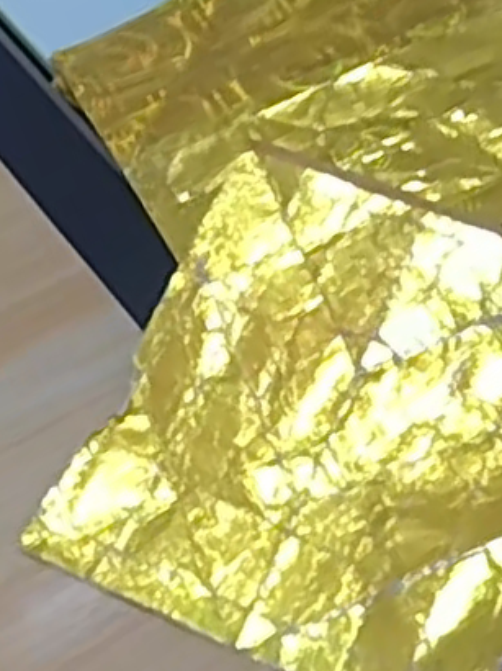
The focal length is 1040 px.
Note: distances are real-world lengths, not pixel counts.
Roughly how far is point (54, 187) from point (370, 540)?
148mm

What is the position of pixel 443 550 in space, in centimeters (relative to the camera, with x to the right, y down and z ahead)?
(4.4, 4.9, 24.3)

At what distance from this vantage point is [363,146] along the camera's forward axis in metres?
0.30

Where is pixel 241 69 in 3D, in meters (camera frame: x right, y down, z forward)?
(-0.003, -0.084, 0.324)

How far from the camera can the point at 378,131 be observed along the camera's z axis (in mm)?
303

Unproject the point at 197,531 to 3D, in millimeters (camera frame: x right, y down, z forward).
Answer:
(-13, 46, 251)

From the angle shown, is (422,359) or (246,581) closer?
(246,581)

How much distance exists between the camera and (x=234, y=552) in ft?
0.82

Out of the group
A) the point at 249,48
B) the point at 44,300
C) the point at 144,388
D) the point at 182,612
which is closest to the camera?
the point at 182,612

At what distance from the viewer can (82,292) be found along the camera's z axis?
0.30 m

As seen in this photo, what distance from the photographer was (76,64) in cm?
33.9

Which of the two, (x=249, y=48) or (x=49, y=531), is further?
(x=249, y=48)

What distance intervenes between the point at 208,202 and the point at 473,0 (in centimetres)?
11.7

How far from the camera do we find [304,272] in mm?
284

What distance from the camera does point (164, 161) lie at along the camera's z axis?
0.30 m

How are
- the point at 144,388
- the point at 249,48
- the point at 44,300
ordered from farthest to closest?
the point at 249,48 > the point at 44,300 > the point at 144,388

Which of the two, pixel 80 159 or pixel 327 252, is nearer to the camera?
pixel 327 252

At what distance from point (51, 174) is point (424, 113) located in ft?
0.38

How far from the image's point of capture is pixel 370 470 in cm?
25.7

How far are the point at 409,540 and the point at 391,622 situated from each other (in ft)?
0.07

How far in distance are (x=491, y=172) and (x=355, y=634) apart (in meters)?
0.14

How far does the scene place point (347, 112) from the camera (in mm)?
309

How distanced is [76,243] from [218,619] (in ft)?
0.40
